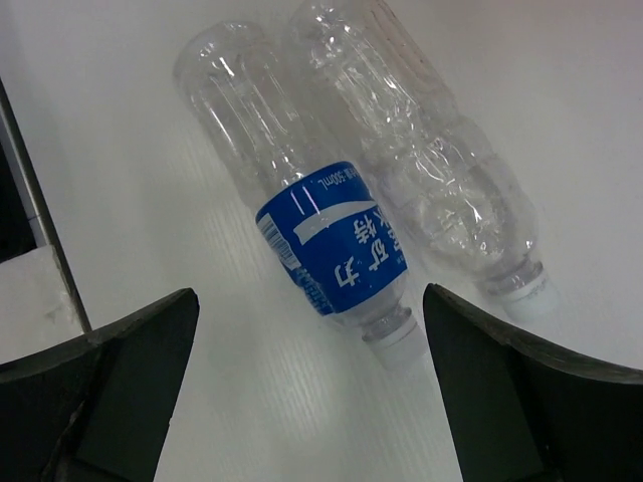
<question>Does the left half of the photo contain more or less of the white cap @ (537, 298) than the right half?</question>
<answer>less</answer>
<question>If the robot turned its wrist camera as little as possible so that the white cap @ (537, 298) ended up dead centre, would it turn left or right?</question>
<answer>right</answer>
